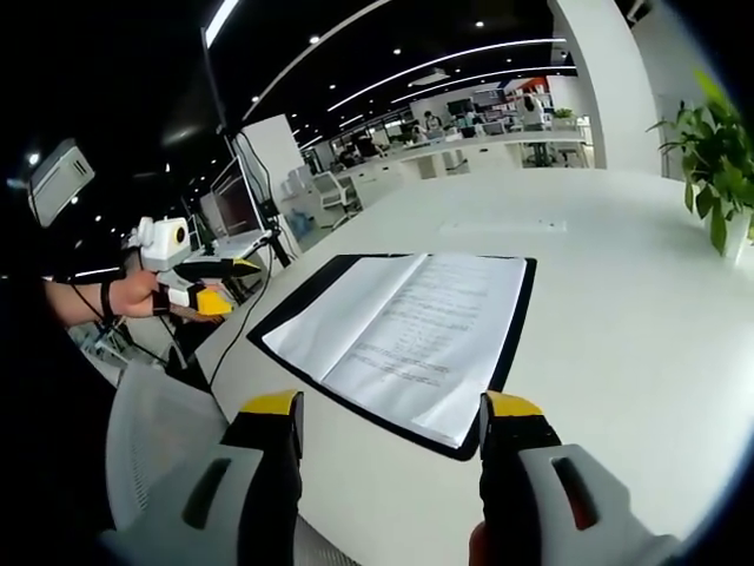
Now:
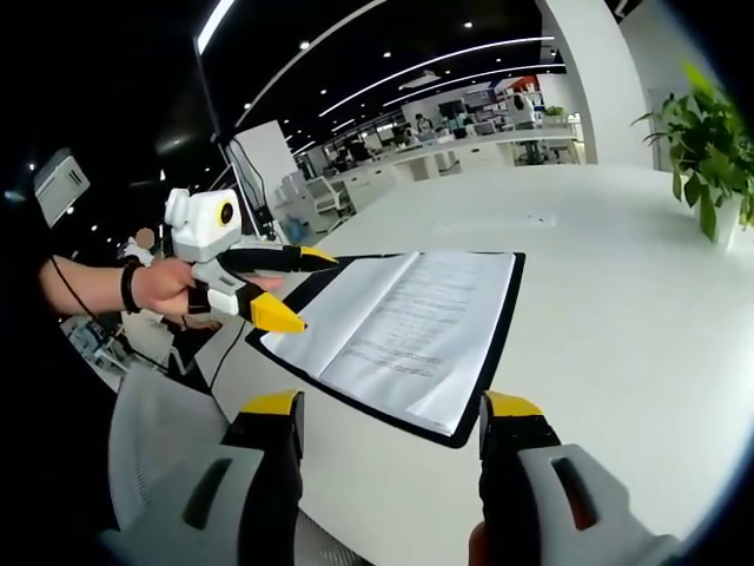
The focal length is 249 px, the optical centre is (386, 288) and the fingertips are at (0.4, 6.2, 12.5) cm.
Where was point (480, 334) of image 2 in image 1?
[490, 342]
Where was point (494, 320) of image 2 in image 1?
[505, 328]
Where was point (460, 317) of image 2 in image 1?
[470, 324]
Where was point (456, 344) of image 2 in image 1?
[466, 352]
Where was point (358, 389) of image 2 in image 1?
[363, 396]
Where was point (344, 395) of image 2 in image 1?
[347, 401]
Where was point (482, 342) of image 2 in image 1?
[492, 351]
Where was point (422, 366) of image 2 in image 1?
[430, 374]
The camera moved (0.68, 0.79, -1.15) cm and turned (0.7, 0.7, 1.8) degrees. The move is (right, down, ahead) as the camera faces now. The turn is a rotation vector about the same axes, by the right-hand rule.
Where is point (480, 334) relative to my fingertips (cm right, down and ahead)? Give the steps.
In image 1: (490, 342)
Lens distortion: small
Corrected for the turn = (490, 342) rotated by (-0.7, -0.7, -1.8) degrees = (488, 342)
Parallax in x = 488 - 480 = 8 px, too small to triangulate
Depth by eye ~ 26.5 cm
Right of the camera ~ 10.5 cm
Down from the camera ~ 5.2 cm
From the fingertips = (right, down, depth) - fingertips = (10.5, 5.2, 26.5) - (0.4, 6.2, 12.5) = (10.1, -1.0, 14.0) cm
Between the fingers? no
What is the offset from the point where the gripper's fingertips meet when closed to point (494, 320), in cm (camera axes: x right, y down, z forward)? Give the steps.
In image 1: (505, 328)
Lens distortion: small
Corrected for the turn = (505, 328) rotated by (-0.7, -0.7, -1.8) degrees = (503, 327)
Parallax in x = 503 - 494 = 9 px, too small to triangulate
Depth by eye ~ 27.6 cm
Right of the camera ~ 12.8 cm
Down from the camera ~ 3.8 cm
From the fingertips = (right, down, depth) - fingertips = (12.8, 3.8, 27.6) - (0.4, 6.2, 12.5) = (12.4, -2.4, 15.1) cm
Between the fingers? no
